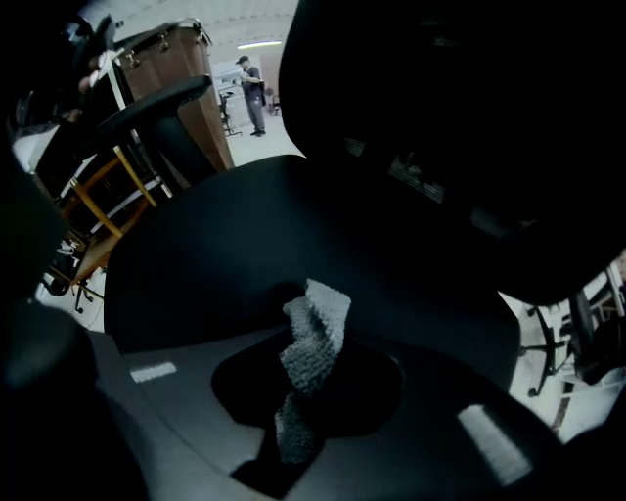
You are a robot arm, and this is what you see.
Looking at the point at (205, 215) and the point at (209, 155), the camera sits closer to the point at (205, 215).
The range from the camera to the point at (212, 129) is 0.45 meters.
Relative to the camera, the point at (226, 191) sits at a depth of 0.20 meters.
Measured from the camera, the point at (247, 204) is 0.20 meters away.
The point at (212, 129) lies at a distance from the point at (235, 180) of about 0.55 meters.
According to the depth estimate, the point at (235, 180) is 0.21 meters from the camera.
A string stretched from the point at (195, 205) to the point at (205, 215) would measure 0.03 meters.
